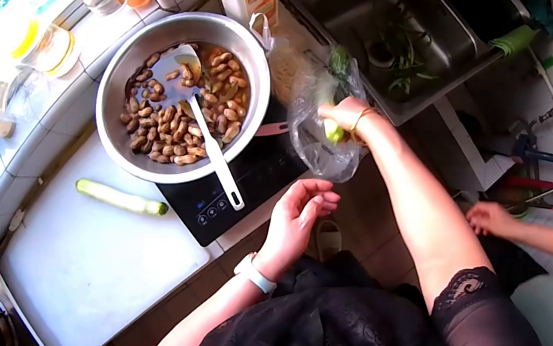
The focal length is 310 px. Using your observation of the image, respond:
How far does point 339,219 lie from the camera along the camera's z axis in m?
1.362

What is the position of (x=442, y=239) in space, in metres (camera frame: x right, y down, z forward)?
(0.201, 0.073, 0.326)

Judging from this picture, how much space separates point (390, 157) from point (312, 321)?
9.49 inches

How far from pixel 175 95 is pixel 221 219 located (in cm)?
26.8

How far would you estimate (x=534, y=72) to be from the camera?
867 mm

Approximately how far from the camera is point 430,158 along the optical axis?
161.2 centimetres

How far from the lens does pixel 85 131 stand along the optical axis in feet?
2.073

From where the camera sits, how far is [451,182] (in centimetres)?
151.9

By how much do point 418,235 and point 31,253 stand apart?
0.912m

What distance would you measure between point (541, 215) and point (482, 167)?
434 millimetres

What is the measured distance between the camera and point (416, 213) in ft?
1.177

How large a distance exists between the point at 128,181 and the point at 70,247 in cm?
25.3

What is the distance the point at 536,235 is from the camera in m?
0.507

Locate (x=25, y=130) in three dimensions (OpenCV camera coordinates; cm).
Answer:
(-56.1, -13.0, 52.0)

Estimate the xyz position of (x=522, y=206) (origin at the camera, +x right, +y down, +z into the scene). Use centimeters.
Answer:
(125.1, 10.0, 119.3)

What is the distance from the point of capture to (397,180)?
1.276ft

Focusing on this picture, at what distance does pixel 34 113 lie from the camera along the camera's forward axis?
51.6 centimetres
